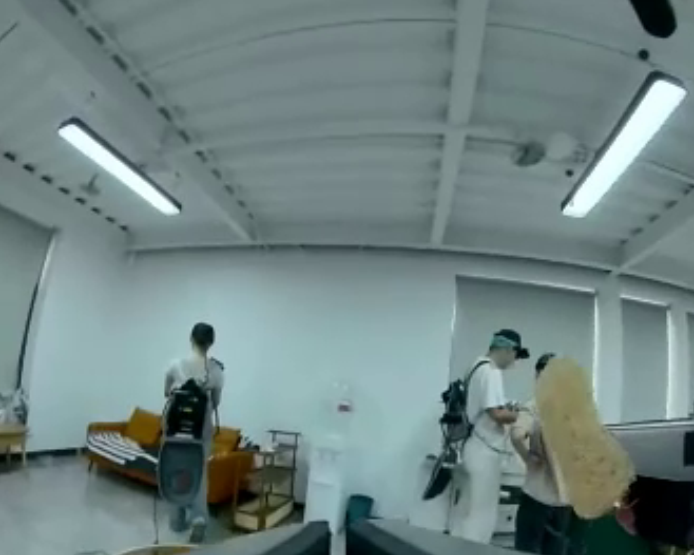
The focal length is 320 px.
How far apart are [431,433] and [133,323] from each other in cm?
360.5

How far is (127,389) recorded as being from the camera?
3100mm

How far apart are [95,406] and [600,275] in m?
5.881

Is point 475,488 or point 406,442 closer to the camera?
point 475,488

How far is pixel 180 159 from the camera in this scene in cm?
220.2

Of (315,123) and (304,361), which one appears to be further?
(304,361)

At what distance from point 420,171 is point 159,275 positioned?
313.9cm

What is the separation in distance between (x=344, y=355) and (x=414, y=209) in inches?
58.76

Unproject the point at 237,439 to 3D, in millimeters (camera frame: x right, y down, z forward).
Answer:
(-1053, 1502, 2616)

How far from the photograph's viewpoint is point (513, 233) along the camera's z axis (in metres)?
2.969

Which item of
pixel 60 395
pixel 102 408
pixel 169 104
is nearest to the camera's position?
pixel 169 104

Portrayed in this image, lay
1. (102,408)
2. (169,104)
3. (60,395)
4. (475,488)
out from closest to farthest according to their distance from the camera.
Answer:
(475,488), (169,104), (60,395), (102,408)

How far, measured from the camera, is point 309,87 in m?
1.835

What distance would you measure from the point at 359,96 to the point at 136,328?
3.415 metres

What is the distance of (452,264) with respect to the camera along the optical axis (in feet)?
10.516

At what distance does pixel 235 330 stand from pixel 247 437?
114.5 centimetres

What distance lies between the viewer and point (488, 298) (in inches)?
122.15

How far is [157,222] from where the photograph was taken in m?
3.397

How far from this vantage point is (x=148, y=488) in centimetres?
218.8

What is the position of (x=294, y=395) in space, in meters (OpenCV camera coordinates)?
(-0.513, 1.128, 2.884)

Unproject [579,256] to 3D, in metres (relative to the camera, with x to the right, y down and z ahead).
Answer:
(2.224, -0.313, 2.797)

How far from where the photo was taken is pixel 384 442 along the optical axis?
102.61 inches

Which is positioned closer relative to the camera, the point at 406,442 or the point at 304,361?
the point at 406,442
